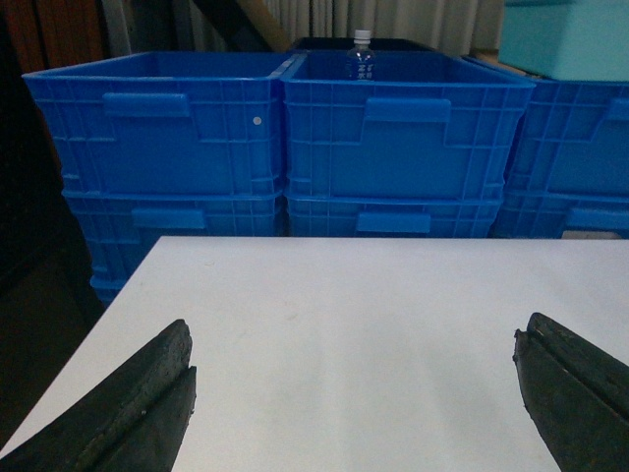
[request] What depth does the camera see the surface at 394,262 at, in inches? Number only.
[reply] 20.5
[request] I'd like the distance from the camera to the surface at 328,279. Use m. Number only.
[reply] 0.487
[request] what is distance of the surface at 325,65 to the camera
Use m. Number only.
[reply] 0.847
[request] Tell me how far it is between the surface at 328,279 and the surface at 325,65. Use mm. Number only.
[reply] 558
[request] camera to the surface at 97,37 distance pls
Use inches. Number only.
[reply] 31.8
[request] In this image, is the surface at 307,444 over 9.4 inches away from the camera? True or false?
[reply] true
